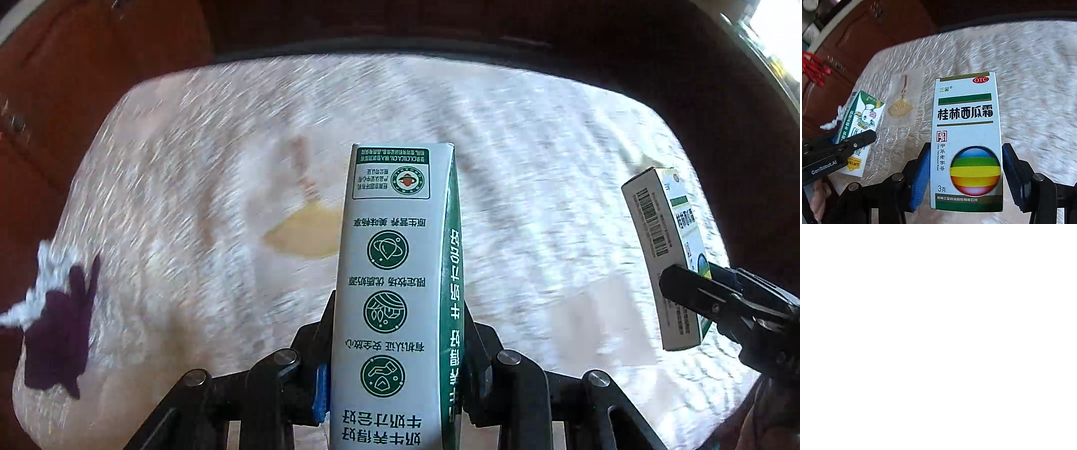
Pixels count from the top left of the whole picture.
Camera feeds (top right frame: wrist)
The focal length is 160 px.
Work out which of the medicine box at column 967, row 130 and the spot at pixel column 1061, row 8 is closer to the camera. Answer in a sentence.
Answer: Between the medicine box at column 967, row 130 and the spot at pixel column 1061, row 8, the one more in the foreground is the medicine box at column 967, row 130.
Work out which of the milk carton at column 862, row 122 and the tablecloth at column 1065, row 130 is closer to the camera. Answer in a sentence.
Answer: Between the milk carton at column 862, row 122 and the tablecloth at column 1065, row 130, the one more in the foreground is the tablecloth.
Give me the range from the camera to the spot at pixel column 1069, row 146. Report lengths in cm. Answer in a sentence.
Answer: From where the picture was taken, the spot at pixel column 1069, row 146 is about 12.8 cm away.
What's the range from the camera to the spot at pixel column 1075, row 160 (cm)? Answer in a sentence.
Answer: The spot at pixel column 1075, row 160 appears at a camera distance of 11.7 cm.
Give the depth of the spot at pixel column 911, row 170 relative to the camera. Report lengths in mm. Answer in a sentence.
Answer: The spot at pixel column 911, row 170 lies at roughly 88 mm from the camera.
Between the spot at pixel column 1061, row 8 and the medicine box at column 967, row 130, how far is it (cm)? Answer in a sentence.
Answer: The 3D distance between the medicine box at column 967, row 130 and the spot at pixel column 1061, row 8 comes to 133.2 cm.
